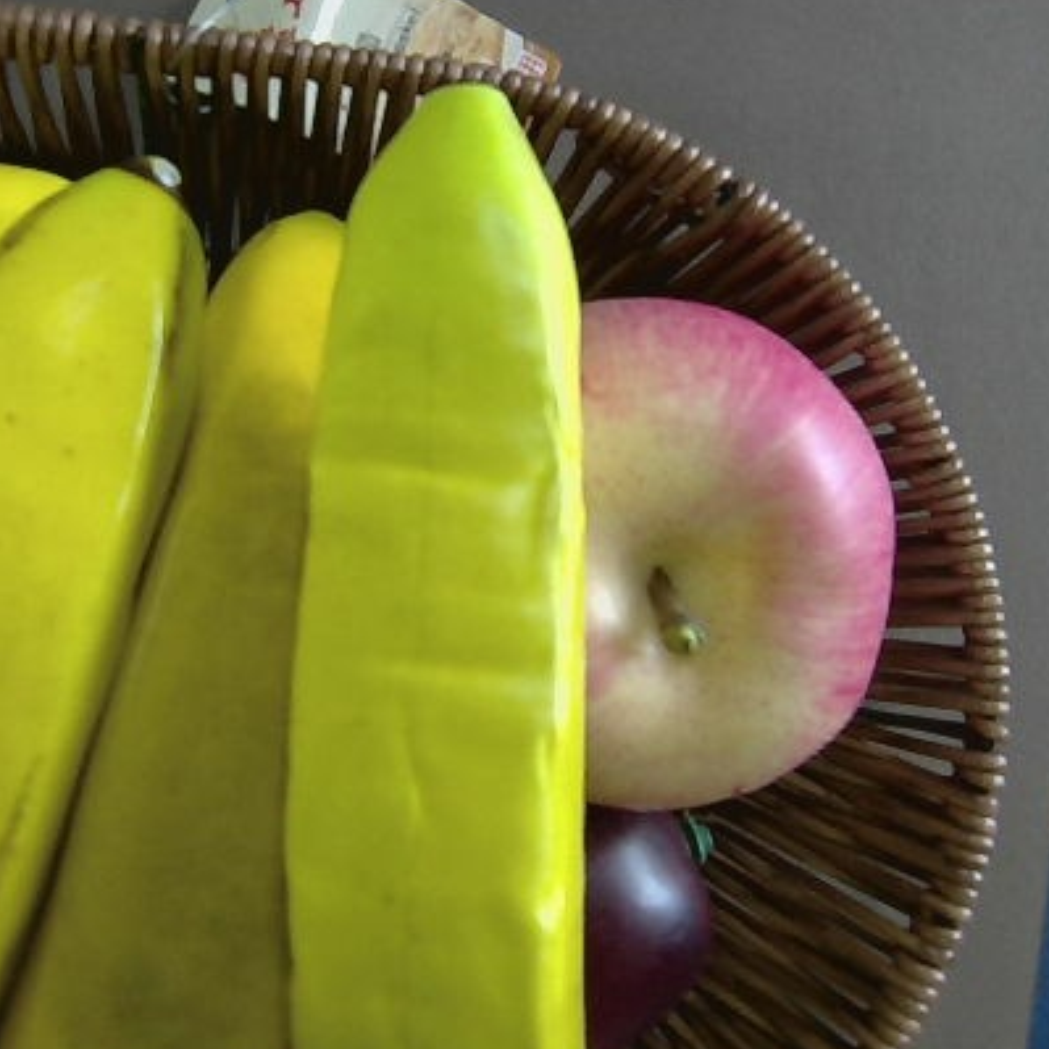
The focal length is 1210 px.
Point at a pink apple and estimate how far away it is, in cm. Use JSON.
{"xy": [737, 487], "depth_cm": 17.3}
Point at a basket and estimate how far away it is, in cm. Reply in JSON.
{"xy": [842, 871], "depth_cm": 23.0}
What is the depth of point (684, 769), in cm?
18.2
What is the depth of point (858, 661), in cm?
18.2
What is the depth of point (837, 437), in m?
0.179
